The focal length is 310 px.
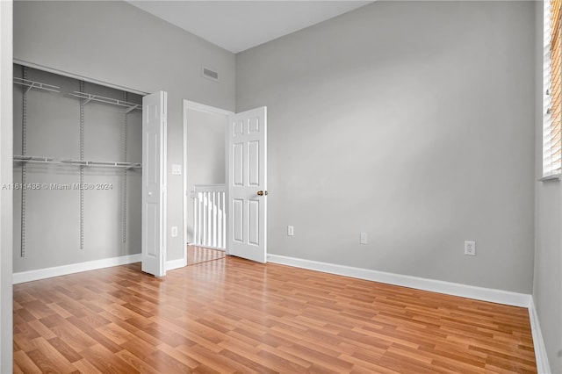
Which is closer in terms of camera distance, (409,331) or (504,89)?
(409,331)

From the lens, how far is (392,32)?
3.37 metres

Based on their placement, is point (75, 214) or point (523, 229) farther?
point (75, 214)

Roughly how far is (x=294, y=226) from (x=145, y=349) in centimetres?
251

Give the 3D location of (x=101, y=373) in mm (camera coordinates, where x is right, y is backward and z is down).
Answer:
(-953, -1663, 991)

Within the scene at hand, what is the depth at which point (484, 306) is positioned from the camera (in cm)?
267

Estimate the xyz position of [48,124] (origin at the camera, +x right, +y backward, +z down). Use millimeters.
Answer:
(-2644, -3566, -715)

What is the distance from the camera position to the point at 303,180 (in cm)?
409

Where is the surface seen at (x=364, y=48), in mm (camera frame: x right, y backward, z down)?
(957, -3576, -1579)

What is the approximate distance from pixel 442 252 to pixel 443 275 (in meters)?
0.22

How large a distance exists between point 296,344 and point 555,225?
1530 millimetres

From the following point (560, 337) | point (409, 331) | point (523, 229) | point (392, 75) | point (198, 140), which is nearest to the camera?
point (560, 337)

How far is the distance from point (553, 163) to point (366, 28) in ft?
8.33

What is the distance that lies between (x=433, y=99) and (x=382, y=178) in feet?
3.03

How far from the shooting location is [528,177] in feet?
8.68

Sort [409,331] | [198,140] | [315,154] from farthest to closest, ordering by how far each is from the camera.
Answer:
1. [198,140]
2. [315,154]
3. [409,331]

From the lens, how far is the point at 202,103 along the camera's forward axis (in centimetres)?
439

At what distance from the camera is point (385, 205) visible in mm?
3385

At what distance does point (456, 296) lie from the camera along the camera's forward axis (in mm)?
2928

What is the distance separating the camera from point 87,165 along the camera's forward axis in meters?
3.92

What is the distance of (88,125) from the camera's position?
12.9ft

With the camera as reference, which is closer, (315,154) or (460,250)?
(460,250)

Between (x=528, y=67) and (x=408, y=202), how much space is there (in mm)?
1520
